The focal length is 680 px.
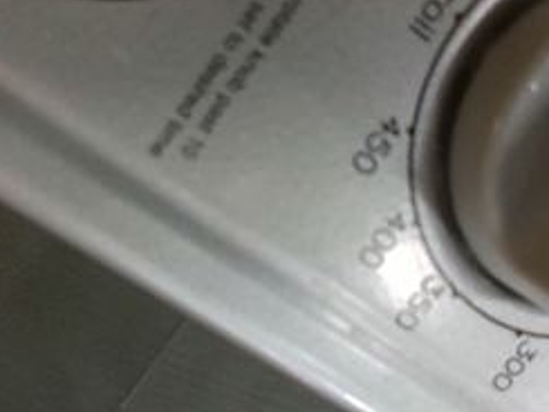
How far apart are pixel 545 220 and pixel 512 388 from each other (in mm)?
24

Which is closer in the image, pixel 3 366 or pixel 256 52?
pixel 256 52

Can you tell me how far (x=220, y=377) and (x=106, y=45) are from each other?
1.265ft

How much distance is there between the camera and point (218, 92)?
63mm

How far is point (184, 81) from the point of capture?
6.2cm

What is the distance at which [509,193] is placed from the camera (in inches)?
2.53

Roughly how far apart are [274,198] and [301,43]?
15 millimetres

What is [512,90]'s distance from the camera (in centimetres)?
6.3

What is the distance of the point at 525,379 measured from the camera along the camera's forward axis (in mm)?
78

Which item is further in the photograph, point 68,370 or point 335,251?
point 68,370

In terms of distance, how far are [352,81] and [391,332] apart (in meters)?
0.026

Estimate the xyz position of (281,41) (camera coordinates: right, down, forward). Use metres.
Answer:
(0.001, -0.015, 0.063)

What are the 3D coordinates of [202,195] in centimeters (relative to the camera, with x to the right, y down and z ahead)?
(-0.7, -0.1, 6.5)

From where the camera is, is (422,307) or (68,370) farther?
(68,370)

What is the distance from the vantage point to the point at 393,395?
2.93 inches

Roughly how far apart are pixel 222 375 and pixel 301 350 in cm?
36.8

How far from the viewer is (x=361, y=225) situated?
68 mm

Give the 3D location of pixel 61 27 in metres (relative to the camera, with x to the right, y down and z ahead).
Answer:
(-0.019, -0.016, 0.060)

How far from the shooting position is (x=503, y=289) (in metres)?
0.073

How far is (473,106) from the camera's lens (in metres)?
0.066
